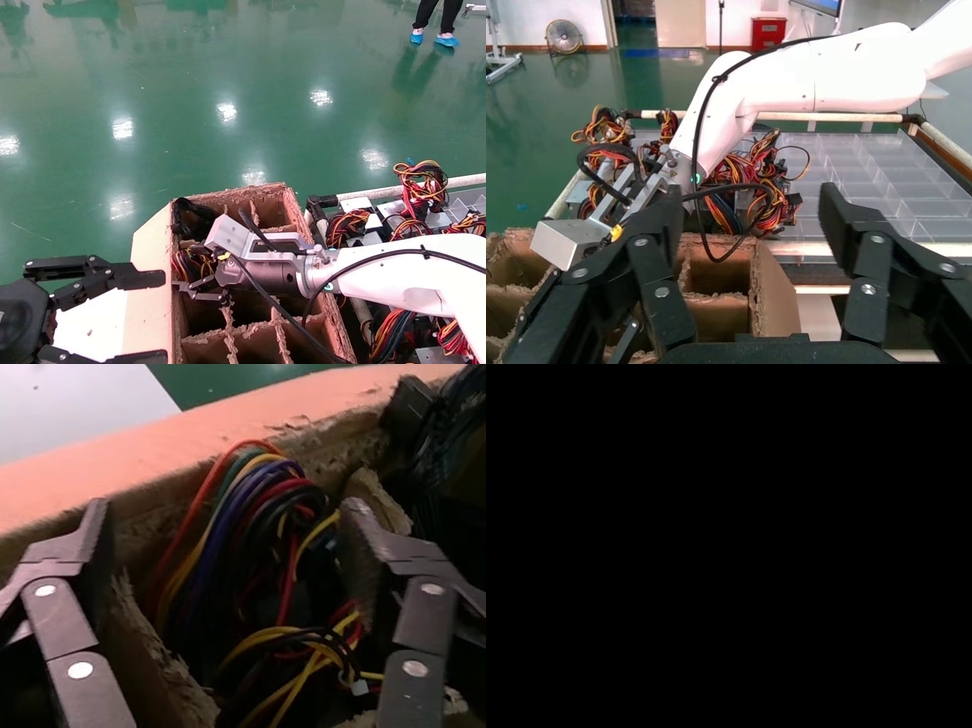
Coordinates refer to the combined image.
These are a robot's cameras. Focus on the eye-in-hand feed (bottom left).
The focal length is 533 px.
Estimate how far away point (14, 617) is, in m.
0.111
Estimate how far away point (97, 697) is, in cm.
8.3
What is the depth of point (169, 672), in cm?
15.6
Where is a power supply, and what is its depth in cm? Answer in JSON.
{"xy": [268, 570], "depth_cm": 17.6}
